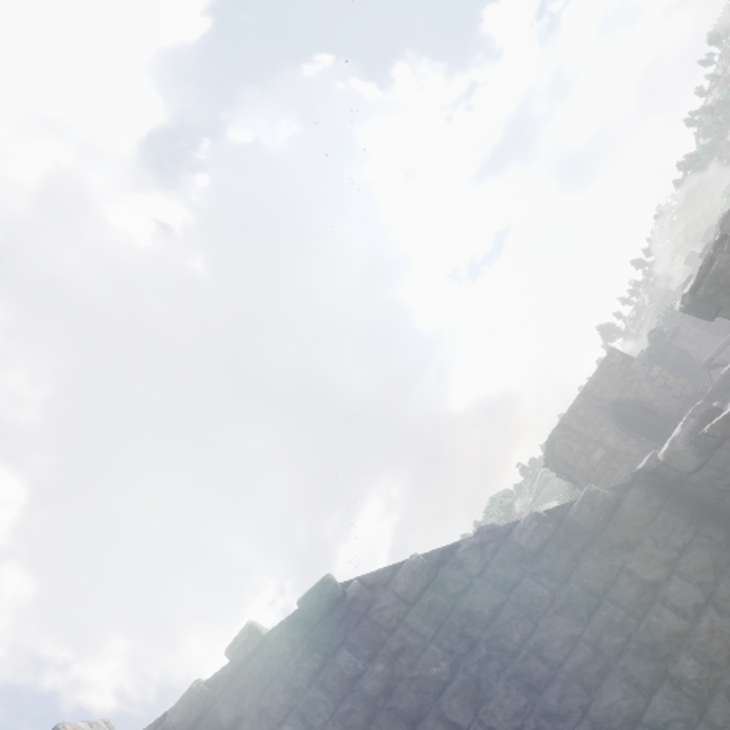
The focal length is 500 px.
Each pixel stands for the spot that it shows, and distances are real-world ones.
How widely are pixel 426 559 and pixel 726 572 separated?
3.87 metres

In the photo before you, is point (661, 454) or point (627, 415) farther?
point (627, 415)

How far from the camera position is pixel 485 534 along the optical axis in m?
7.66

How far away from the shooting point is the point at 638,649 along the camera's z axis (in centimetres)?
652

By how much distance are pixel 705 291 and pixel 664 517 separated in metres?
4.26

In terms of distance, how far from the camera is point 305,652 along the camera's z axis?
7053mm

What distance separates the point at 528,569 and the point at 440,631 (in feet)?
5.11

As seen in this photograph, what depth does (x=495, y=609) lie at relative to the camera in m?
7.02

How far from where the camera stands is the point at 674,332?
68.7 m

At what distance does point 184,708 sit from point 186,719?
0.15 m

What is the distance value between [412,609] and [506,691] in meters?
1.54

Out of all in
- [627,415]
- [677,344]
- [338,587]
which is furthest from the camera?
[677,344]

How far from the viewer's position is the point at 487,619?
696 centimetres

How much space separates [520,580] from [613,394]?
21636mm

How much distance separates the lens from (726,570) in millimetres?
6933

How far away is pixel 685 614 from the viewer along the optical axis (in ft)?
21.9

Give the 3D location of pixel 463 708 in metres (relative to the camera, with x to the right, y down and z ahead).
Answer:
(1.27, 4.55, 6.37)

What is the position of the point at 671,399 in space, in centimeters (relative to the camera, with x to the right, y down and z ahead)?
(1446, 191, 2569)

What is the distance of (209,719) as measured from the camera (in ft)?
22.1

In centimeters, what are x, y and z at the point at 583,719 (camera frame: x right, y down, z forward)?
(267, 444, 614)

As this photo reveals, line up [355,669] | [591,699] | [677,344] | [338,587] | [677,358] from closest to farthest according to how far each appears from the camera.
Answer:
[591,699] → [355,669] → [338,587] → [677,344] → [677,358]

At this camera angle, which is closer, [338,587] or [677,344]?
[338,587]

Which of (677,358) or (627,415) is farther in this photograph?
(677,358)
